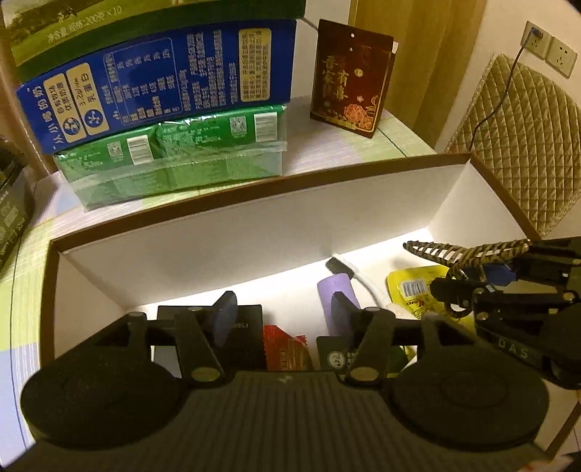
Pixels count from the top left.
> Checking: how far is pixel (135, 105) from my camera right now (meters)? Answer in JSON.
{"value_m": 0.205}
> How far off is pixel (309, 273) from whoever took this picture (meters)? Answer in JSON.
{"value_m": 0.248}
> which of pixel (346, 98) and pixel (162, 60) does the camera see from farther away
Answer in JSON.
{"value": "pixel (346, 98)"}
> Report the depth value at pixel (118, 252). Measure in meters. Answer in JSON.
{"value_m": 0.152}
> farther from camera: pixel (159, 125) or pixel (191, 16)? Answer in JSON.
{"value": "pixel (159, 125)"}
